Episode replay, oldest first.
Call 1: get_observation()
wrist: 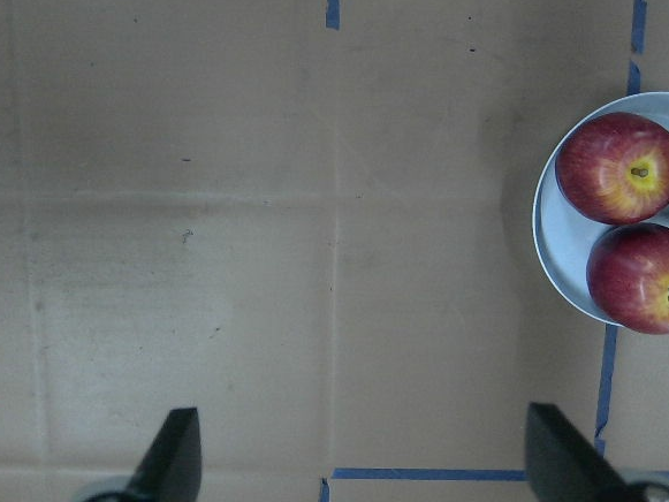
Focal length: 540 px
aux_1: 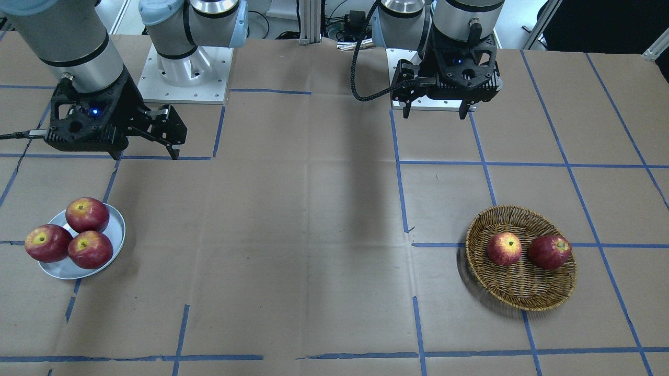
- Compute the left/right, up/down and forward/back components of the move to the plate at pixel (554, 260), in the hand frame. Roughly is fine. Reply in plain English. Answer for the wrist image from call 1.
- About 0.17 meters to the right, 0.00 meters up and 0.27 meters forward.
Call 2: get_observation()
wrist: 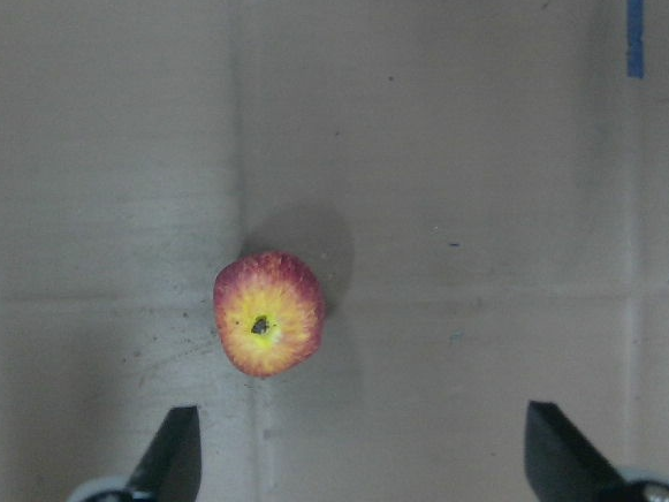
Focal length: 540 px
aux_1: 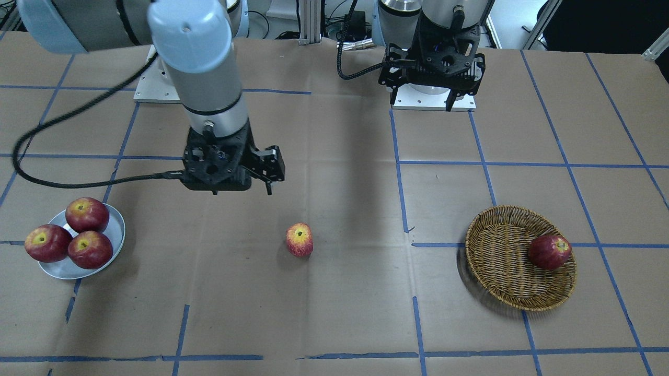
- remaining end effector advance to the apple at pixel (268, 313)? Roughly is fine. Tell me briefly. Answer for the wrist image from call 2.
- The apple at pixel (268, 313) is 0.12 meters ahead.
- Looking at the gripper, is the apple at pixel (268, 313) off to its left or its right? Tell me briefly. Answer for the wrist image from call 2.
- Hmm, left.
